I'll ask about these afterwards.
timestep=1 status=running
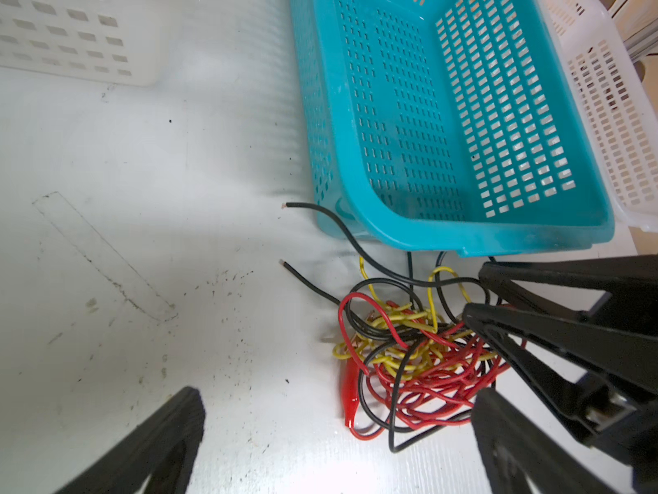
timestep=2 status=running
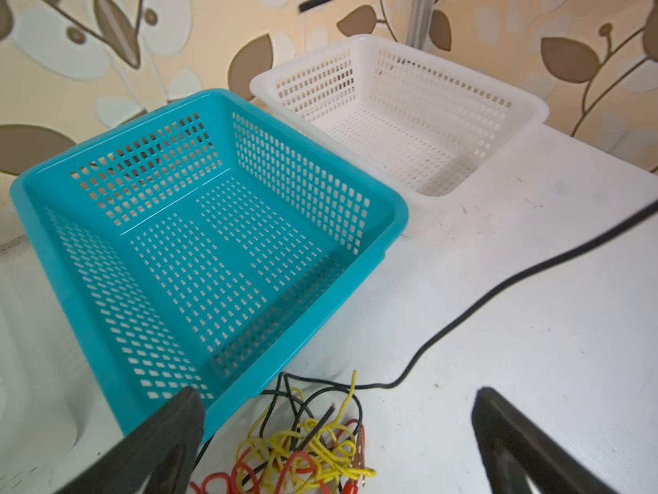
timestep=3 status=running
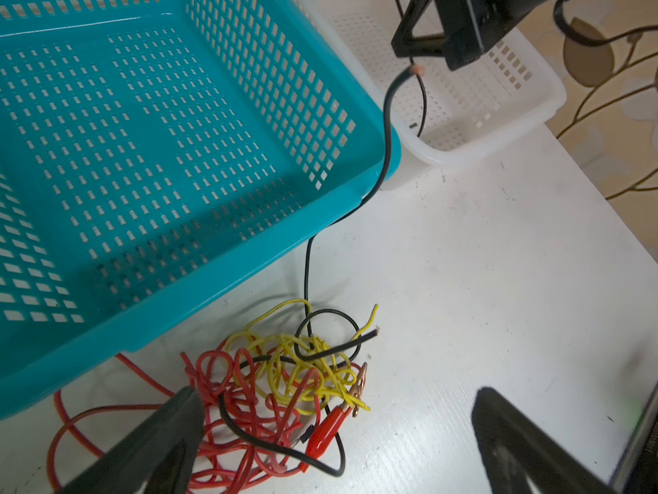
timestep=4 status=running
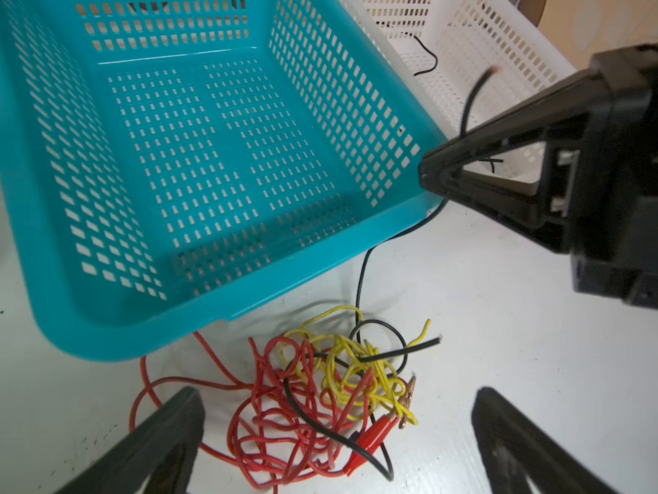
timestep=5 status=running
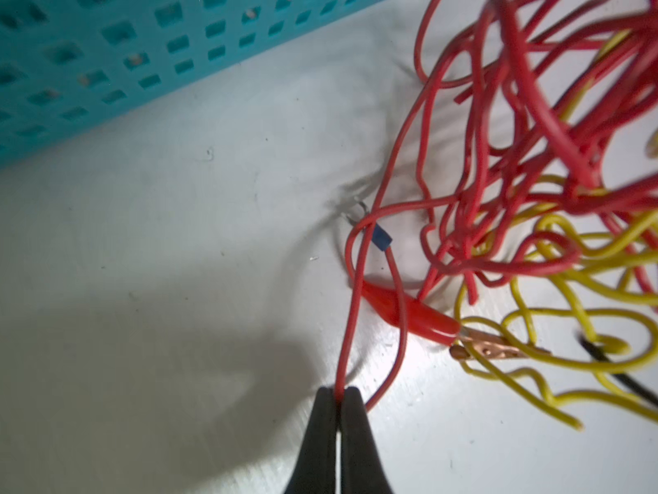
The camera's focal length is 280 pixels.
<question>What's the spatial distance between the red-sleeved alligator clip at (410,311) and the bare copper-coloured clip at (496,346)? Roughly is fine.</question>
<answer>approx 44 millimetres</answer>
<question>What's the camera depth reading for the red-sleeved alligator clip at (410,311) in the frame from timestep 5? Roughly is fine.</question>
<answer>Looks like 113 millimetres.</answer>
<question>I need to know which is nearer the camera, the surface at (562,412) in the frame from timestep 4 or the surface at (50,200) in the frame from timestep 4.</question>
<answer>Pretty sure it's the surface at (50,200) in the frame from timestep 4.</answer>
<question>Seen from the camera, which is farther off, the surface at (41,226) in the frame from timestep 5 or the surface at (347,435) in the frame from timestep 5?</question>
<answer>The surface at (41,226) in the frame from timestep 5 lies farther out.</answer>
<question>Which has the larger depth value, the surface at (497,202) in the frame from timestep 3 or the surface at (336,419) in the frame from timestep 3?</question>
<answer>The surface at (497,202) in the frame from timestep 3 is farther.</answer>
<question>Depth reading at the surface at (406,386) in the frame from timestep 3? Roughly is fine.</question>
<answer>Its depth is about 243 millimetres.</answer>
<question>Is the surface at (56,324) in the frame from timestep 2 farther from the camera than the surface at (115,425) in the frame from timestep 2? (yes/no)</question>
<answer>Yes.</answer>
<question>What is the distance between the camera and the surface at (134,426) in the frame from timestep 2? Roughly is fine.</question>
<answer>About 167 millimetres.</answer>
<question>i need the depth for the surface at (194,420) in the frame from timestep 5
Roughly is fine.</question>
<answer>Estimated at 101 millimetres.</answer>
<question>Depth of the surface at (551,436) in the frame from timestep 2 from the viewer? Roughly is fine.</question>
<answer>I'd estimate 236 millimetres.</answer>
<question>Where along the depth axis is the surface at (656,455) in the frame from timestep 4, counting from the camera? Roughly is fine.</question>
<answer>The depth is 259 millimetres.</answer>
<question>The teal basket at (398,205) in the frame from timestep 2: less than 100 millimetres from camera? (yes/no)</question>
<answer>No.</answer>
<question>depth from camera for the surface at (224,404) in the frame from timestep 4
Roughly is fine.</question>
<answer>Approximately 204 millimetres.</answer>
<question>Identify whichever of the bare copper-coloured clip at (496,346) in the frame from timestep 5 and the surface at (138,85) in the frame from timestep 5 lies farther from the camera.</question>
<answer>The bare copper-coloured clip at (496,346) in the frame from timestep 5, I'd say.</answer>
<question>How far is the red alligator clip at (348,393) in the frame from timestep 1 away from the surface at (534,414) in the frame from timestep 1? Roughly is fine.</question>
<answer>roughly 219 millimetres</answer>
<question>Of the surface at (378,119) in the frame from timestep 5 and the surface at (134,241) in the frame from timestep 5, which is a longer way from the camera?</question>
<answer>I'd go with the surface at (378,119) in the frame from timestep 5.</answer>
